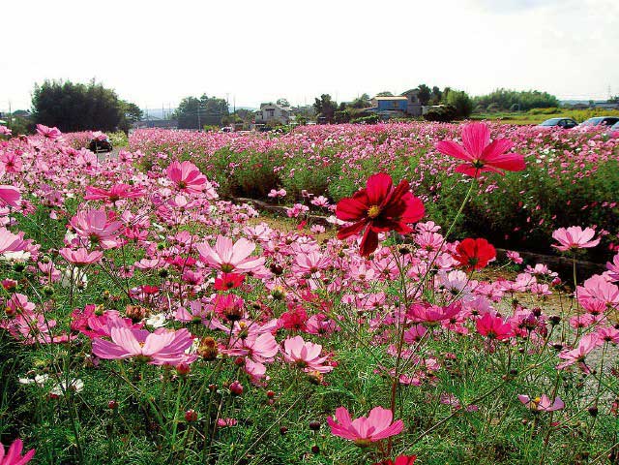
I'd like to know the distance between the red cosmos flower at column 482, row 152 and the light pink cosmos flower at column 146, row 346. [centimetres] Just the number.
32.2
What does the light pink cosmos flower at column 146, row 346 measure lengthwise? [centimetres] Just the number.
7.9
What distance separates the red cosmos flower at column 482, row 152 from the camera? [centimetres] Just the number.
64.3
